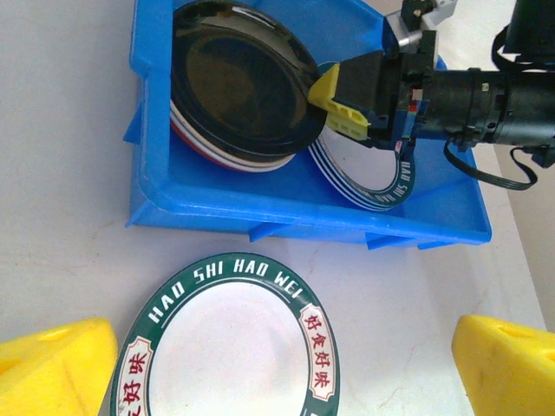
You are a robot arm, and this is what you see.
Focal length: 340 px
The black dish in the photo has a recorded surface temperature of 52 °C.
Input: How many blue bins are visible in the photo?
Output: There is one blue bin.
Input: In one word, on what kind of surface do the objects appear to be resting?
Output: Table
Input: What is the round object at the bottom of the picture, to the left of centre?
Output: A green-rimmed white plate
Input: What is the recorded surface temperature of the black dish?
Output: The recorded surface temperature of the black dish is 52 °C.
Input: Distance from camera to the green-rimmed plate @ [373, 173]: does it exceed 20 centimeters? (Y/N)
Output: Y.
